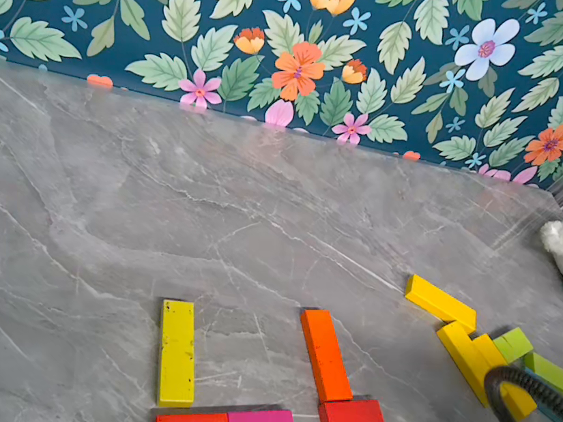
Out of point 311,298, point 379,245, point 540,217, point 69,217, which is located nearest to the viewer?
point 69,217

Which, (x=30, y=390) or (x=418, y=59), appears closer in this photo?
(x=30, y=390)

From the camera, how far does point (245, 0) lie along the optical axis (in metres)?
0.558

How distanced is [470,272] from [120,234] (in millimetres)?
471

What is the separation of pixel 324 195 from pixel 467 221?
10.06 inches

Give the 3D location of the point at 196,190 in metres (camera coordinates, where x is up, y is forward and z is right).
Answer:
(0.021, 0.543, -0.102)

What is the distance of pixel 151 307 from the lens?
42.6cm

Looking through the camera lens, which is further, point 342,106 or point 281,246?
point 342,106

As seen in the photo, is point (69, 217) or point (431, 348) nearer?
point (69, 217)

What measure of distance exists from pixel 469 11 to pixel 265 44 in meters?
0.266

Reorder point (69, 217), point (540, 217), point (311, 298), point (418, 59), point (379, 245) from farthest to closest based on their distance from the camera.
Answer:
point (540, 217)
point (418, 59)
point (379, 245)
point (311, 298)
point (69, 217)

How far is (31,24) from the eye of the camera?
538 mm

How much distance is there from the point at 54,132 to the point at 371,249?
15.81 inches

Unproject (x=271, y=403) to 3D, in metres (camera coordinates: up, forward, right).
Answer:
(-0.166, 0.411, -0.010)

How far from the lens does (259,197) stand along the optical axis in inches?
22.71

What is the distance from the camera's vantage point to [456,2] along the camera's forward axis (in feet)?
1.956

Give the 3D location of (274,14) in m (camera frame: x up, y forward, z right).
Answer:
(0.224, 0.574, -0.010)

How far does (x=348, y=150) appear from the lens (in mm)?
722

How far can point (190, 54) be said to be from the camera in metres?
0.595

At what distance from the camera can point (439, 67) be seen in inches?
26.04

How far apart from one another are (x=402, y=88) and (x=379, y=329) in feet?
1.114

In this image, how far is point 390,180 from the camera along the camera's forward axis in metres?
0.717

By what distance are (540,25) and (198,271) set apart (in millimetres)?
548
